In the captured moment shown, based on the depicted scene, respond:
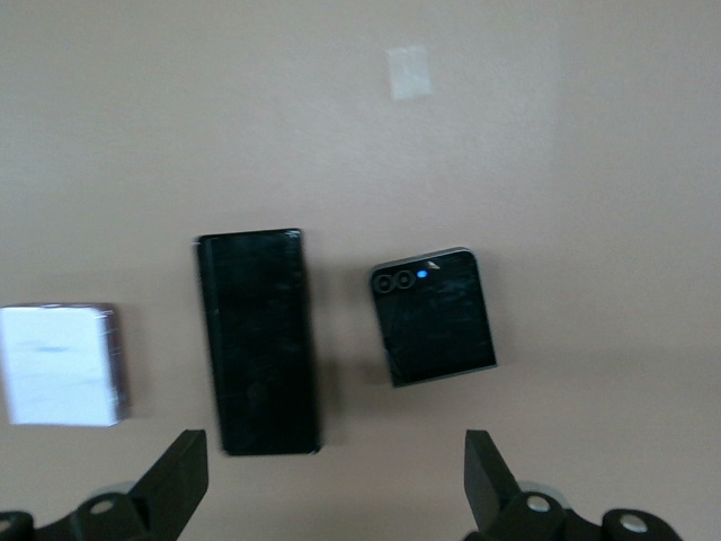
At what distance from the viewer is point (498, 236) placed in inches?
11.38

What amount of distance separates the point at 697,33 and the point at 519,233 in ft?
0.518

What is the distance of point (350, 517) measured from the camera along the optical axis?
328 mm

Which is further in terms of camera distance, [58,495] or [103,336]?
[58,495]

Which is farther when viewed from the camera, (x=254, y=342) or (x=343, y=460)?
(x=343, y=460)

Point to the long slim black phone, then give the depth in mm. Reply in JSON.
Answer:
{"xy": [257, 339], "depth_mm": 295}

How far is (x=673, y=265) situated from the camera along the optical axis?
0.289 meters

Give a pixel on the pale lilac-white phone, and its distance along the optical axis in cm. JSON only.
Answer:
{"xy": [60, 363], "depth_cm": 29.8}

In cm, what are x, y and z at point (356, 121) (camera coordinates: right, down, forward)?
(-0.5, -9.9, 28.0)

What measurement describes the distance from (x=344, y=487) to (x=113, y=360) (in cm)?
18.9

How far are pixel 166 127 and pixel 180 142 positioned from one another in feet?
0.043

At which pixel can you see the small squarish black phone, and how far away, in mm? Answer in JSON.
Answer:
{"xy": [434, 319], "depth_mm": 287}

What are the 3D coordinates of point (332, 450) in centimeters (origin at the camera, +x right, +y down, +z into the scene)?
(-2.3, 12.9, 32.0)

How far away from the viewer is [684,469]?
31.4 centimetres

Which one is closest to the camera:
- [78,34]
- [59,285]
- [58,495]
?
[78,34]

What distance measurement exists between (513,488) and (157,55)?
1.005ft

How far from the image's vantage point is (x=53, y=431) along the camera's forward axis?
0.326 meters

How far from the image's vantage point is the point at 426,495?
0.323 meters

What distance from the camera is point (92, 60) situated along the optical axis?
0.277m

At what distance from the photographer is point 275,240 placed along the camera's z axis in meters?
0.283
